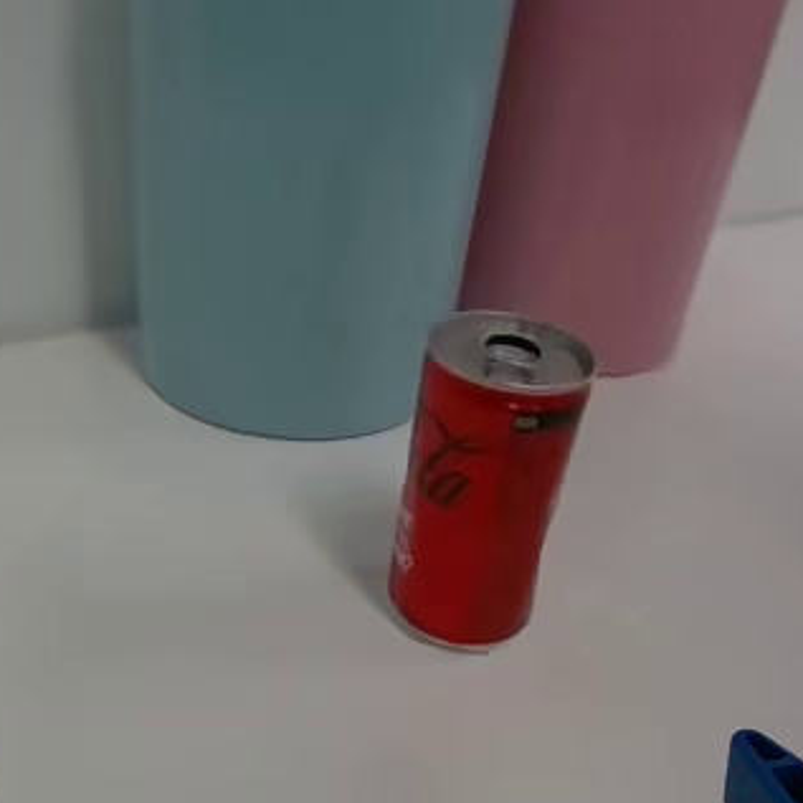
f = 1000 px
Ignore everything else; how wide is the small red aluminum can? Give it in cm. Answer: About 4.6 centimeters.
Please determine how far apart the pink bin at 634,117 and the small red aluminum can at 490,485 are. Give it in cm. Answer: About 24.3 centimeters.
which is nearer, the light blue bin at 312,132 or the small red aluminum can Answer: The small red aluminum can.
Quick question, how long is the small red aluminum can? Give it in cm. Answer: About 10.9 centimeters.
